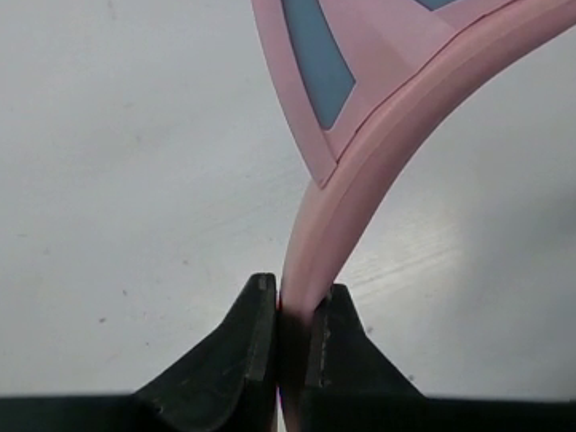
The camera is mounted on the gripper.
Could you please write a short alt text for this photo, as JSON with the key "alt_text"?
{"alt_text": "Black gripper jaws holding a curved pink band with a pointed pink piece attached, above a pale, scuffed surface"}

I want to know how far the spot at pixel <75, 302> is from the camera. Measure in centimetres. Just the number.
45.7

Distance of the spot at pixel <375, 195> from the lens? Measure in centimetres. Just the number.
11.5

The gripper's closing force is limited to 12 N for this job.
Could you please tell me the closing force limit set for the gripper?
12 N

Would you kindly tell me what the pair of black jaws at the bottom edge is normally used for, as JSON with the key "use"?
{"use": "gripping and holding objects"}

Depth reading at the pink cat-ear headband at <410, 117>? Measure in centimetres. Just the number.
10.6

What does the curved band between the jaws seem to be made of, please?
It seems to be made of smooth plastic.

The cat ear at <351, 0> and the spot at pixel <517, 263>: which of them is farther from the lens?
spot at pixel <517, 263>

